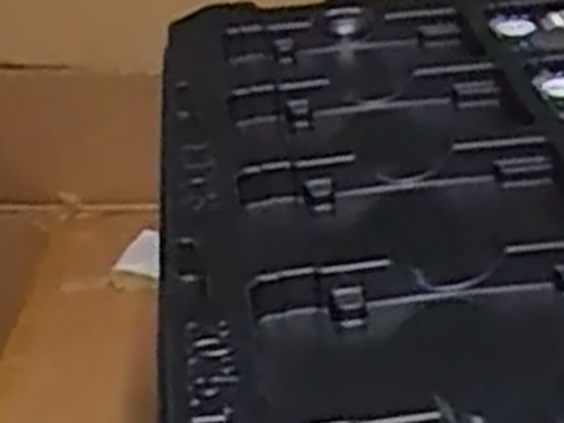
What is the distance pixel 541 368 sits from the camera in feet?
1.25

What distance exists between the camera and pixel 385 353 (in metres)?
0.39

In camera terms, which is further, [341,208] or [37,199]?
[37,199]

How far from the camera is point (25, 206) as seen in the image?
1.24m

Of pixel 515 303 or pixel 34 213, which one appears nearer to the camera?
pixel 515 303

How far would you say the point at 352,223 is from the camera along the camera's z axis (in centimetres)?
46.7

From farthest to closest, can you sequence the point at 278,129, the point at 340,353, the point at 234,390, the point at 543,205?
the point at 278,129 → the point at 543,205 → the point at 340,353 → the point at 234,390

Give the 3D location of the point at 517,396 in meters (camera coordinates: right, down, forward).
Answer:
(0.081, 0.064, 0.379)

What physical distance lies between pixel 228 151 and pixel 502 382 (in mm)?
213

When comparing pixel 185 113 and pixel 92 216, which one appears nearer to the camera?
pixel 185 113

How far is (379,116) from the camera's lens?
54.5cm

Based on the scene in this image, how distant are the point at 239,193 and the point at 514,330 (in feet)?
0.45

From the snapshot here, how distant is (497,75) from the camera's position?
0.54m

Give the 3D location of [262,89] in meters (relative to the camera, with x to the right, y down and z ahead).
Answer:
(-0.009, -0.059, 0.543)

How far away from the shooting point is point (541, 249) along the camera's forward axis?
38.9cm

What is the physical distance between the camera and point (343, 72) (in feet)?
2.07

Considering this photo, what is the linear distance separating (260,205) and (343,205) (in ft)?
0.11

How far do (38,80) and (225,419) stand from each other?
2.874 ft

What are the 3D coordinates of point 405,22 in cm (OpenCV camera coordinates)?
(7.0, -10.7, 62.8)

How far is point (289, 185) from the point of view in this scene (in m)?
0.47

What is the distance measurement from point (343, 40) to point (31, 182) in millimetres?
720

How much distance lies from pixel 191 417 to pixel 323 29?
0.35m

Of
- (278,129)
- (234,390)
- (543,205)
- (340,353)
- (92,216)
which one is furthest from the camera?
(92,216)
